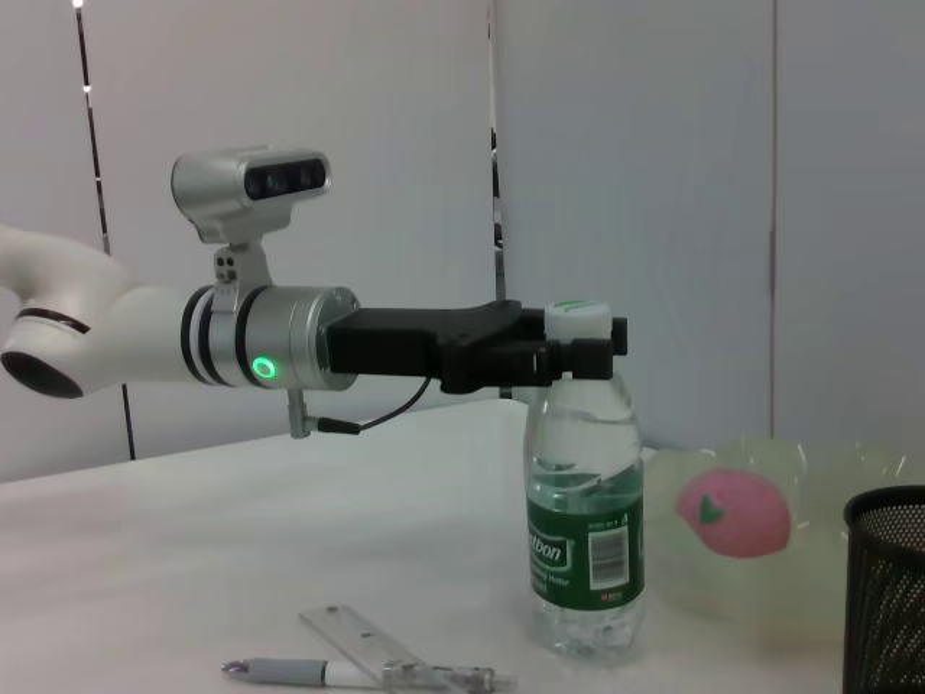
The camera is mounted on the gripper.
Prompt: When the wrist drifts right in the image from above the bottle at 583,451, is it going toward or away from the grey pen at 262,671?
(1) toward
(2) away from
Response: 2

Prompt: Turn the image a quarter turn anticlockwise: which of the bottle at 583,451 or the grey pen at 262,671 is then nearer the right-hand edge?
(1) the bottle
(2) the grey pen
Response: 2

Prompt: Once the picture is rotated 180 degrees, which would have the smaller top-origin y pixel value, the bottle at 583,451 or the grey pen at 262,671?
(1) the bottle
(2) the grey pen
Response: 2

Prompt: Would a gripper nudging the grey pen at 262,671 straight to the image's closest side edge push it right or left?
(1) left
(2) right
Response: 1

